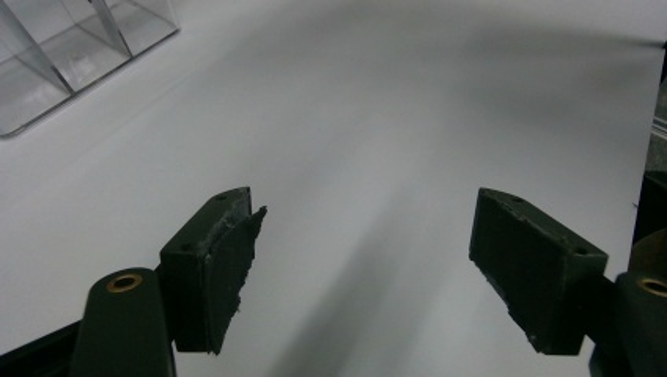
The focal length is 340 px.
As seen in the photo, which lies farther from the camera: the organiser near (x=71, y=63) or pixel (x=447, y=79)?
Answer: pixel (x=447, y=79)
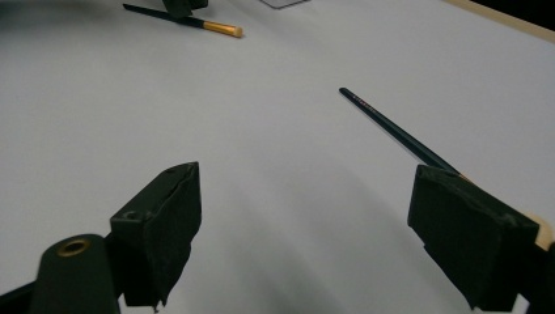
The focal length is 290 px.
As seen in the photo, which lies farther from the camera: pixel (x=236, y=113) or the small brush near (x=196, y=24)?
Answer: small brush near (x=196, y=24)
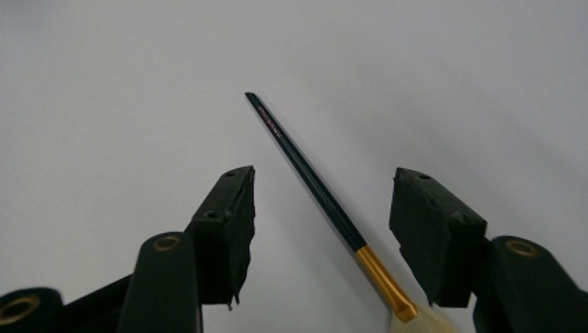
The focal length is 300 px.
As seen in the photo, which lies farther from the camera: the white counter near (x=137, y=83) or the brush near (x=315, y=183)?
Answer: white counter
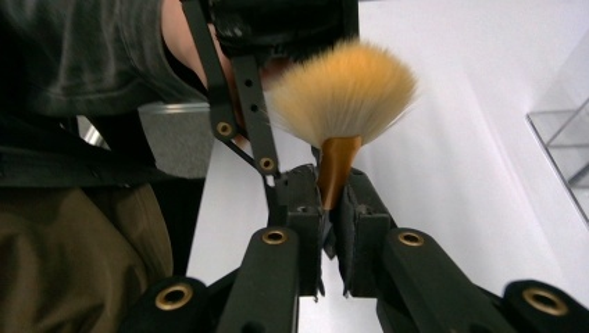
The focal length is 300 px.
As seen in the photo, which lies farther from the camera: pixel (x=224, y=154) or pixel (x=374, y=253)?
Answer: pixel (x=224, y=154)
